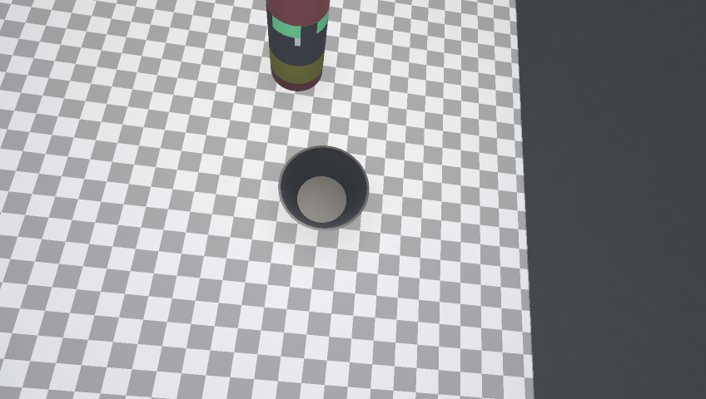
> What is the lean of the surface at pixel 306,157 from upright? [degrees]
About 22 degrees.
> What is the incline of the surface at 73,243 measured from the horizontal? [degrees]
About 0 degrees.
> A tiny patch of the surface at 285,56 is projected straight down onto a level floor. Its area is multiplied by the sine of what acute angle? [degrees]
About 0 degrees.
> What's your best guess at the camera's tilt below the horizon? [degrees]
About 70 degrees.
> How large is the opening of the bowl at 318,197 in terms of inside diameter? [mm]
About 81 millimetres.
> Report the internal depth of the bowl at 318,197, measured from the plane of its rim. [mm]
About 35 millimetres.
